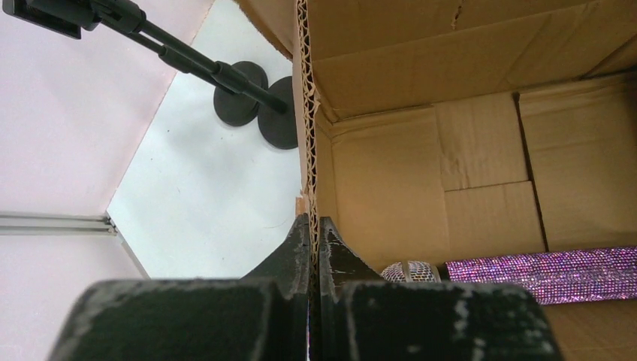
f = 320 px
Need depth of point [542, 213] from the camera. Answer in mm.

Around 277 mm.

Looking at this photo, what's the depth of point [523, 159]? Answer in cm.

I'd say 29 cm.

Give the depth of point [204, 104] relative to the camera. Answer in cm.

About 59 cm.

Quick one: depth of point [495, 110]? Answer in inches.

Close to 12 in.

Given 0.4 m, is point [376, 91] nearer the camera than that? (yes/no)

yes

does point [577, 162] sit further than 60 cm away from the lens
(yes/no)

no

